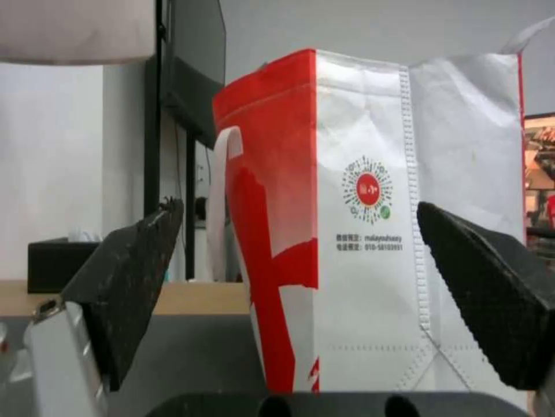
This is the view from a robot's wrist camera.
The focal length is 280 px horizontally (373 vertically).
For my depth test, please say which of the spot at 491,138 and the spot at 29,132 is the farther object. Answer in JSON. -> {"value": "spot at 29,132"}
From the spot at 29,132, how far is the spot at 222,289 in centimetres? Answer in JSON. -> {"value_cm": 67.4}
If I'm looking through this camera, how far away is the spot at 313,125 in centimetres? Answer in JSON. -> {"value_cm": 25.0}
